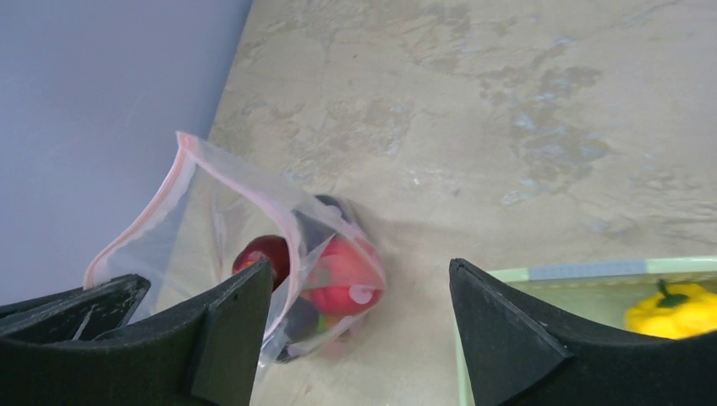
**Question:** Is the surface at <427, 281> further away from the camera than the surface at <222, 386>? Answer yes or no.
**Answer:** yes

**Question:** Estimate how far from the lens the surface at <167, 320> is. Report lengths in metres.
**Answer:** 0.085

**Question:** depth of the surface at <304, 300>
Report lengths in metres.
**Answer:** 0.352

**Question:** How far away from the viewer does the surface at <623, 96> sit? Report lengths in metres.
**Answer:** 0.370

**Question:** please estimate depth for the surface at <400, 348>
Report lengths in metres.
**Answer:** 0.417

**Question:** how far away is the surface at <625, 50> from the camera in this shot
Report lengths in metres.
**Answer:** 0.380

**Question:** How much is the distance from the surface at <625, 50> to the surface at <623, 96>? Report lengths in metres.
**Answer:** 0.053

